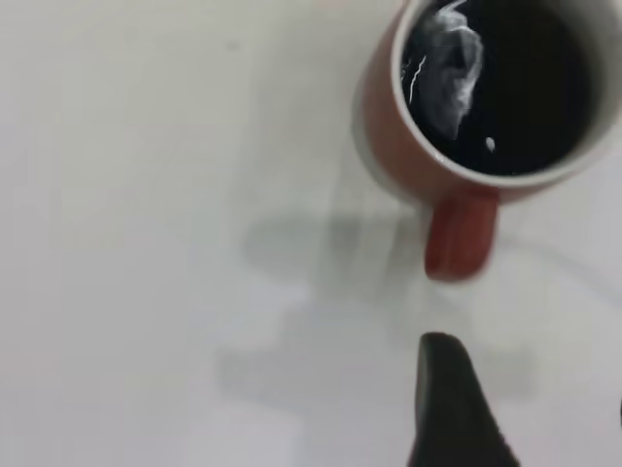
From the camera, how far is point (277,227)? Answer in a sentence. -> Along the camera's viewing axis, point (277,227) is 30.9 cm out.
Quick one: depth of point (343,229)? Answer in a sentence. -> The photo places point (343,229) at a depth of 30.7 cm.
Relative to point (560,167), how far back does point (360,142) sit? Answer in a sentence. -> The difference in camera distance, point (360,142) minus point (560,167), is 9.5 cm.
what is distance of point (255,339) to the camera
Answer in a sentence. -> The distance from the camera to point (255,339) is 31.2 cm.
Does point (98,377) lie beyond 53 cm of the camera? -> no
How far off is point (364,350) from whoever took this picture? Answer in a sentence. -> The distance between the lens and point (364,350) is 30.9 cm.
